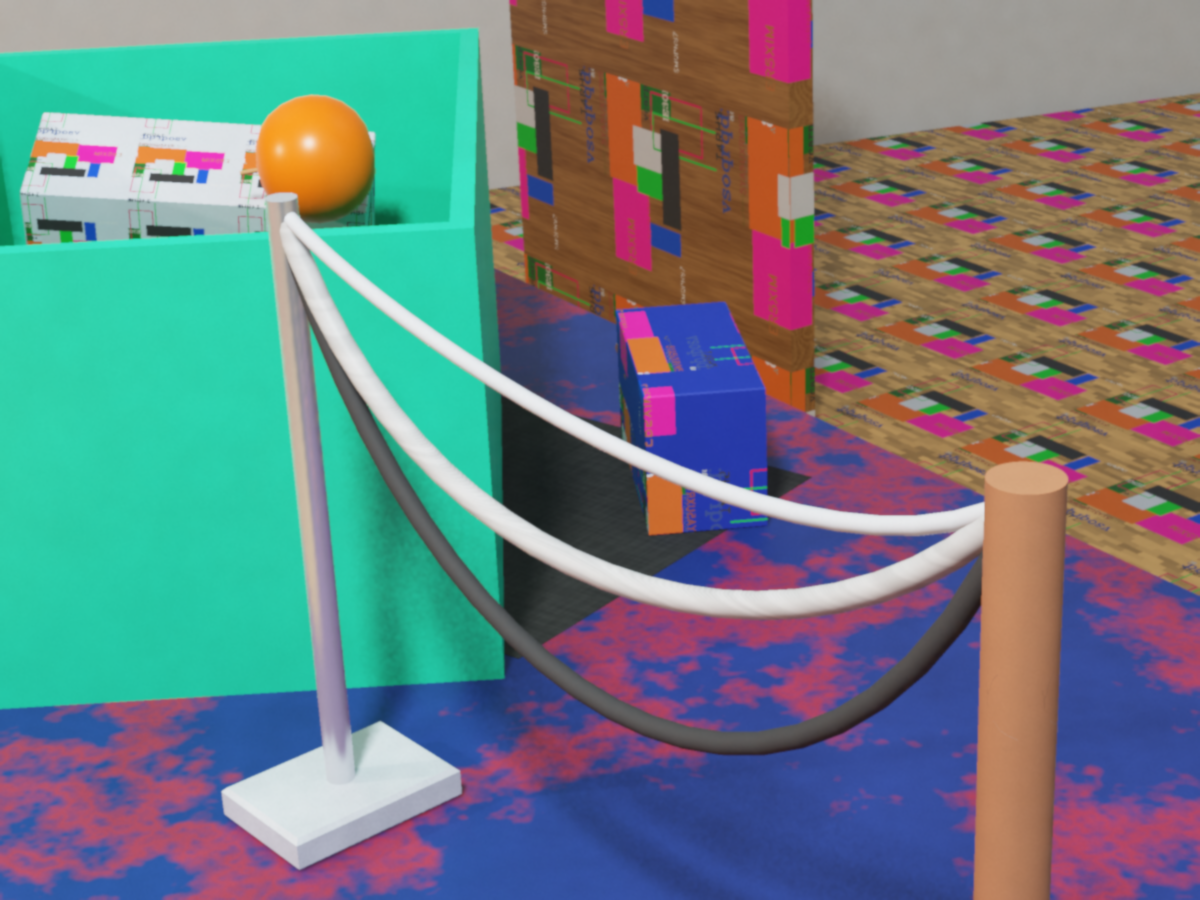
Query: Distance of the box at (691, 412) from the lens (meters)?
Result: 1.148 m
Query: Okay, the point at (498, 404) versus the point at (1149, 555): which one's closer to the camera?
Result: The point at (498, 404)
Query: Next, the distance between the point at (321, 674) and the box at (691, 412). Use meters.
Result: 0.309 m
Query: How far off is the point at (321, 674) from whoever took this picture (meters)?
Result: 0.909 m
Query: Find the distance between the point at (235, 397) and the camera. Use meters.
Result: 0.977 m
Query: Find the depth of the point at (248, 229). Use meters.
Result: 1.217 m
